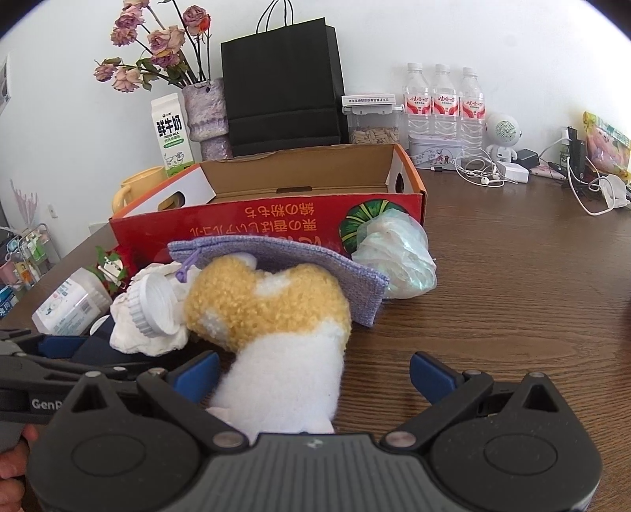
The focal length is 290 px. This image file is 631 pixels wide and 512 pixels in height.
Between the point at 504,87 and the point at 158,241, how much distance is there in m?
0.73

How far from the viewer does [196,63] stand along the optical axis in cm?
52.6

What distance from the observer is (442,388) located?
0.10 m

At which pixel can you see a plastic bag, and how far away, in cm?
[399, 256], 18.3 cm

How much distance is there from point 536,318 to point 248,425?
0.21m

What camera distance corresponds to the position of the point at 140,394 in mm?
74

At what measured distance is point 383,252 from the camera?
7.33 inches

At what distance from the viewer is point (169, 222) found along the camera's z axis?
0.25 meters

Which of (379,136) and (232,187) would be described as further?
(379,136)

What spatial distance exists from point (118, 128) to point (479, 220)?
1.09 metres

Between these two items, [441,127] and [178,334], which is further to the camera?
[441,127]

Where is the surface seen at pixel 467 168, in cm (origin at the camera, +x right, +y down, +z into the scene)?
(29.3, -22.5, 48.4)

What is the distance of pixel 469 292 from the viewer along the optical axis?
0.22 meters

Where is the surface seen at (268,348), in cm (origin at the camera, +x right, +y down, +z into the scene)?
(-2.2, 3.0, 13.2)

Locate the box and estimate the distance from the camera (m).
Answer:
[237, 224], 0.245 m

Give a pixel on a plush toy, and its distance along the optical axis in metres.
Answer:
[272,315], 0.142 metres

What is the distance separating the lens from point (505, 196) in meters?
0.38

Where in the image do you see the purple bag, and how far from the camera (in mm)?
[335, 268], 156 mm

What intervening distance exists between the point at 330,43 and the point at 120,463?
2.104 ft

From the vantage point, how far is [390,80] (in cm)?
52.2
